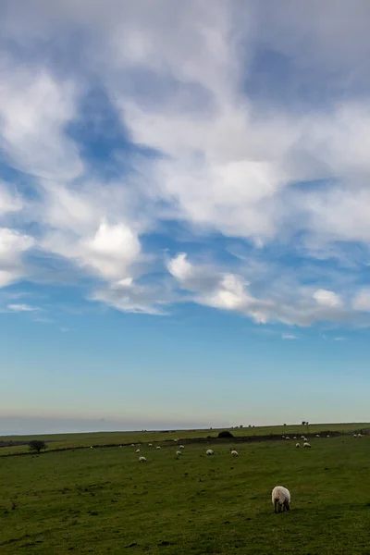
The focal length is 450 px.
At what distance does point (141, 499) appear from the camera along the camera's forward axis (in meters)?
39.2

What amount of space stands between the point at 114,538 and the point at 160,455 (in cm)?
4602

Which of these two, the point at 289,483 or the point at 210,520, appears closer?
the point at 210,520

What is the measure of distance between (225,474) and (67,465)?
99.4 ft

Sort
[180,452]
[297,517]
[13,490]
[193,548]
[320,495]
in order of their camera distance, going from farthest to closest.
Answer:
1. [180,452]
2. [13,490]
3. [320,495]
4. [297,517]
5. [193,548]

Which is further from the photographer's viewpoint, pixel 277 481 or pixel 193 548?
pixel 277 481

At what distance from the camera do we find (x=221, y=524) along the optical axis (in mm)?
27359

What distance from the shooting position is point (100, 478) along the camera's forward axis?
173 feet

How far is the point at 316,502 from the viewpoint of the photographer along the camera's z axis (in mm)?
31547

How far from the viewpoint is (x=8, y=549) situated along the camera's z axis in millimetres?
26484

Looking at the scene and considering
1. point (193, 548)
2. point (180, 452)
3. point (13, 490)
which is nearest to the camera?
point (193, 548)

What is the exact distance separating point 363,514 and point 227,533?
877cm

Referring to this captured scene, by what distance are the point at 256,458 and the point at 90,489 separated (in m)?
23.0

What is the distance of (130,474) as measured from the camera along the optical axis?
179ft

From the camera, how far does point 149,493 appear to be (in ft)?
137

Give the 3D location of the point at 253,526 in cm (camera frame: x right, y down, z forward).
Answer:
(396, 1431, 2591)

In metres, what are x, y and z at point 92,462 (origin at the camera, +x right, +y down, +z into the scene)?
(-14.21, 28.36, 69.00)

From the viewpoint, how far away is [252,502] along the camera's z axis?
3378 centimetres

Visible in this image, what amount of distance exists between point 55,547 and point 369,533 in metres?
17.4

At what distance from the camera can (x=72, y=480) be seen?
53.2 metres

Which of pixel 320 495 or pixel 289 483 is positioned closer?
pixel 320 495

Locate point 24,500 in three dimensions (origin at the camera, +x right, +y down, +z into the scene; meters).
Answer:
(-15.22, 21.19, 42.81)

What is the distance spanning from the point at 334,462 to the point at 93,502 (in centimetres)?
2754
